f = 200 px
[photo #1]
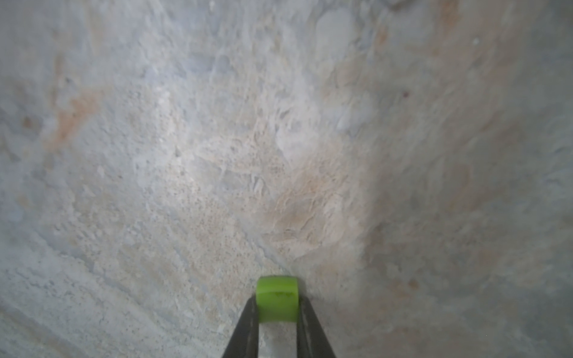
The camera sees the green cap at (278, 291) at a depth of 85 mm.
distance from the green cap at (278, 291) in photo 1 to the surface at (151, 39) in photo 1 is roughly 98 mm
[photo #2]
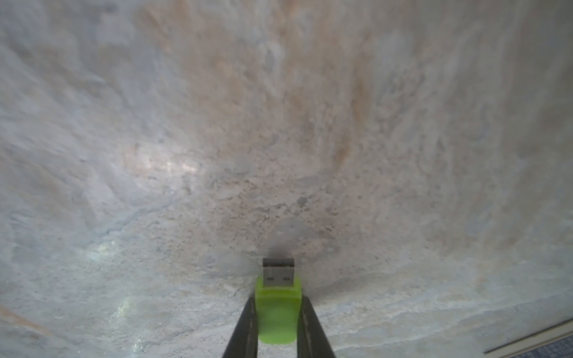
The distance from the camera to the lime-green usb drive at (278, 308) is 82 mm.
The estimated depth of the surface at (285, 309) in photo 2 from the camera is 82 mm.
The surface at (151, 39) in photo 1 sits 66 mm from the camera.
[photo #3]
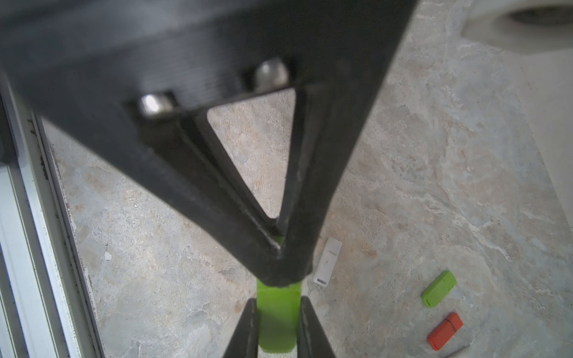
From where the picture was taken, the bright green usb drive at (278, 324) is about 81 mm away.
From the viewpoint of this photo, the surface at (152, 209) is 222 mm away.
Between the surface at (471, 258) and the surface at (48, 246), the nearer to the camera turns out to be the surface at (48, 246).
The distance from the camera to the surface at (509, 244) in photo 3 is 334 mm.
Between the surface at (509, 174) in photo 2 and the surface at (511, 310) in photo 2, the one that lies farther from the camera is the surface at (511, 310) in photo 2.
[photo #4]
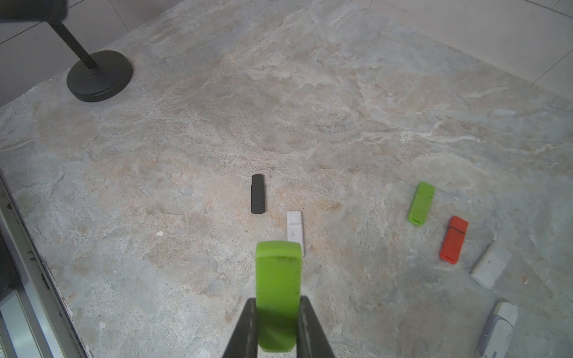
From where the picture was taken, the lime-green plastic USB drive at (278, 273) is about 83 mm away.
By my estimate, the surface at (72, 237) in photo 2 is 68 mm from the camera.
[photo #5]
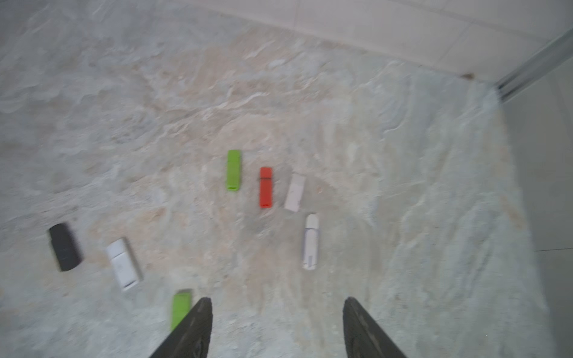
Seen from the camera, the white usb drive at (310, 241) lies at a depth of 264 mm.
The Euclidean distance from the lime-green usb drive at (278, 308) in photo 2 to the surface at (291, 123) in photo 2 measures 69 mm.
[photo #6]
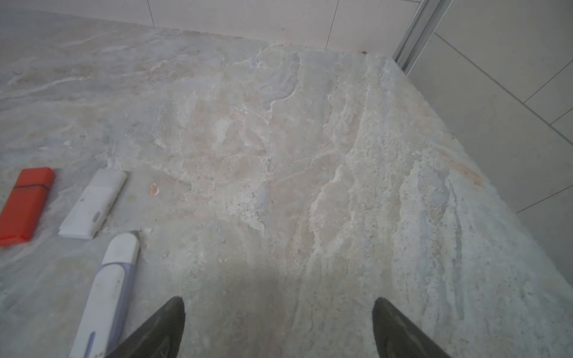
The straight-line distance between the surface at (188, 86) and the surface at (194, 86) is 7 mm.
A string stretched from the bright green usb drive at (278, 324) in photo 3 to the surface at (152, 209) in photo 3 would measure 206 mm.
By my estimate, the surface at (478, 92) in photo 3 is 369 mm from the camera.
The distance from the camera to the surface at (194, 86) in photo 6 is 258 mm.
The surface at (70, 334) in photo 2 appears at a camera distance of 97 mm.
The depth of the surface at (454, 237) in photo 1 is 88 mm.
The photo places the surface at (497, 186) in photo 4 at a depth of 288 mm.
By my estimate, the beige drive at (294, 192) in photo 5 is 290 mm from the camera.
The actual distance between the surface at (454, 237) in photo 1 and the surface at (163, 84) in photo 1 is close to 126 mm.
